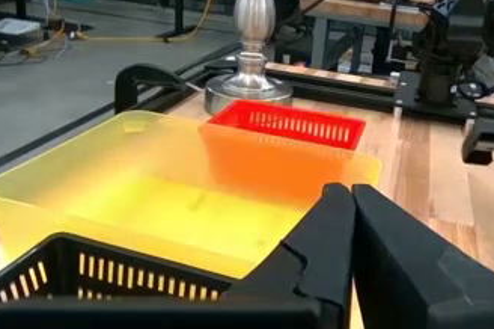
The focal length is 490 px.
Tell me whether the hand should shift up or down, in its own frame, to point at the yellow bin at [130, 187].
down
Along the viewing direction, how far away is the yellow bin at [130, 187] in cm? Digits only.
46.5
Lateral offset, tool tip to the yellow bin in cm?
left by 18.2
